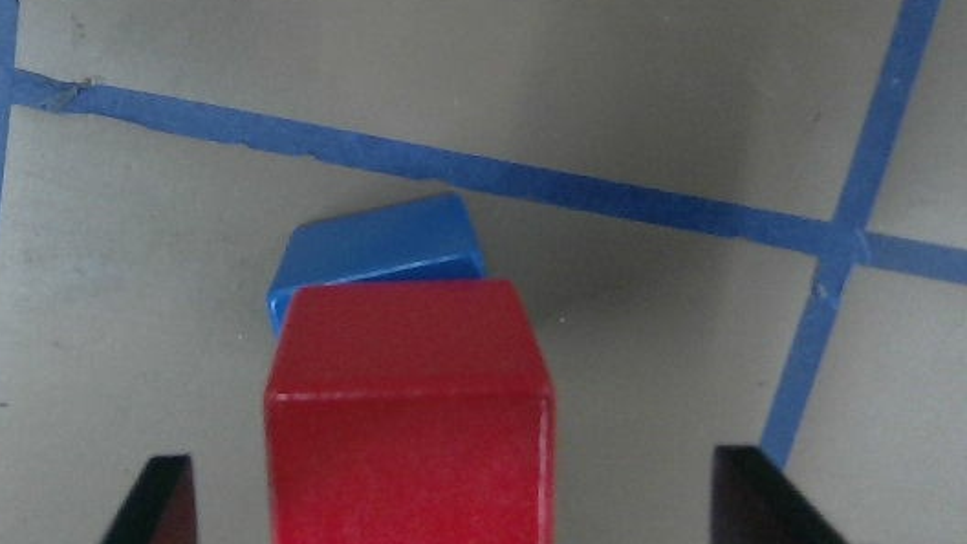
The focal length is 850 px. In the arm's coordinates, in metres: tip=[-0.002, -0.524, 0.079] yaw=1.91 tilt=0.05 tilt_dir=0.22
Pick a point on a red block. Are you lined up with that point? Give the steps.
Red block: pixel (411, 402)
Where the gripper would land: (447, 469)
Error right in the picture: about -0.007 m
Error up in the picture: about 0.020 m
Picture right, in the arm's axes = (cos(yaw), sin(yaw)) = (cos(1.91), sin(1.91)) = (-0.333, 0.943)
Picture up, in the arm's axes = (-sin(yaw), cos(yaw)) = (-0.943, -0.333)
Move = error right * picture right + error up * picture up = -0.007 * (-0.333, 0.943) + 0.020 * (-0.943, -0.333) = (-0.017, -0.013) m
Goal = tip + move = (-0.002, -0.524) + (-0.017, -0.013) = (-0.019, -0.537) m
Distance to move = sqrt((-0.017)^2 + (-0.013)^2) = 0.021 m
Lined up (within 0.02 m)? 0.021 >= 0.02, so no
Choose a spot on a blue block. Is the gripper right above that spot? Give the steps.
Blue block: pixel (423, 240)
Where the gripper would land: (447, 469)
Error right in the picture: about -0.001 m
Error up in the picture: about 0.032 m
Picture right, in the arm's axes = (cos(yaw), sin(yaw)) = (cos(1.91), sin(1.91)) = (-0.333, 0.943)
Picture up, in the arm's axes = (-sin(yaw), cos(yaw)) = (-0.943, -0.333)
Move = error right * picture right + error up * picture up = -0.001 * (-0.333, 0.943) + 0.032 * (-0.943, -0.333) = (-0.030, -0.012) m
Goal = tip + move = (-0.002, -0.524) + (-0.030, -0.012) = (-0.032, -0.536) m
Distance to move = sqrt((-0.030)^2 + (-0.012)^2) = 0.032 m
Lined up (within 0.02 m)? 0.032 >= 0.02, so no
